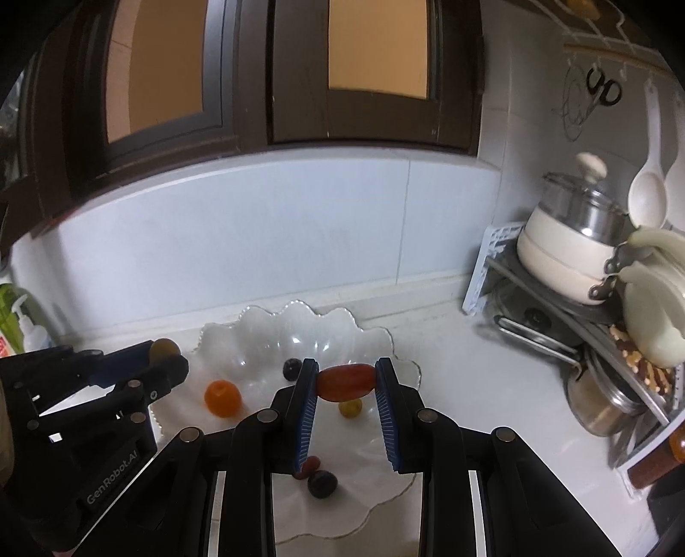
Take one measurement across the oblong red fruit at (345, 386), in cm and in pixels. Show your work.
Actual span ≈ 1.7 cm
Endpoints: (344, 364), (347, 401)
Span in the image = √((347 − 344)² + (401 − 364)²) = 37 px
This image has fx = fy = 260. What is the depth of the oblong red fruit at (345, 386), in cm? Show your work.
Depth = focal length × actual span / span in the image = 260 × 1.7 / 37 = 11.9 cm
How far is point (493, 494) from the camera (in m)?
0.046
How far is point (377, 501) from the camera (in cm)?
16.1
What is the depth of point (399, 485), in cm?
16.6
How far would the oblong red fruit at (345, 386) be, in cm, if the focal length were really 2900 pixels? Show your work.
Depth = focal length × actual span / span in the image = 2900 × 1.7 / 37 = 133.2 cm
